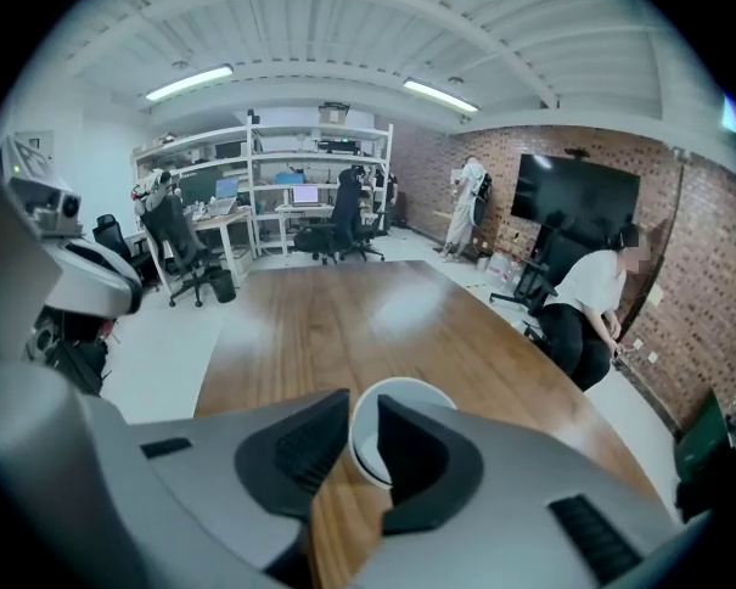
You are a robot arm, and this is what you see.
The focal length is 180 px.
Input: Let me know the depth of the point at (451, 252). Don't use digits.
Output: Three hundred four centimetres
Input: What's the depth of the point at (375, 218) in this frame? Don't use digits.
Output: Two hundred forty-seven centimetres
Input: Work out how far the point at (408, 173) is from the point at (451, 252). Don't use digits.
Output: Three hundred nine centimetres
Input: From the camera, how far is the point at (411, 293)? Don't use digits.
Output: Forty-five centimetres
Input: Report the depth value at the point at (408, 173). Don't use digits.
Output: Four hundred fifty-seven centimetres
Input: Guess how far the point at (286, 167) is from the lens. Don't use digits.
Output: Two hundred eighty-three centimetres
